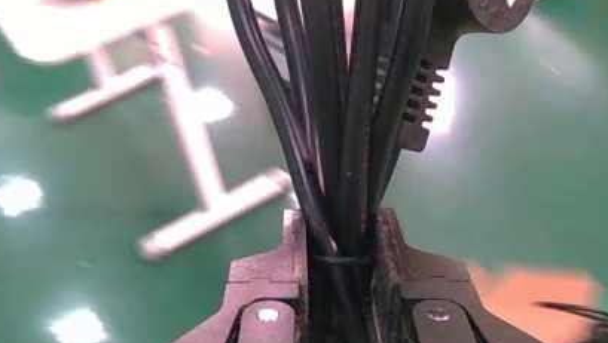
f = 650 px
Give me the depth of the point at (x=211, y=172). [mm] Depth: 773 millimetres.
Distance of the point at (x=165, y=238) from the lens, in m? Looks like 0.714 metres.
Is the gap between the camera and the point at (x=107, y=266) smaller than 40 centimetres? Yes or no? no
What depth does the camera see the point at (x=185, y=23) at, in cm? It's roughly 105.4 centimetres from the lens.
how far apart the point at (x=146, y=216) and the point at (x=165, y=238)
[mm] They're about 51 millimetres apart.
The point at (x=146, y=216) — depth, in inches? I'd say 29.5 inches.
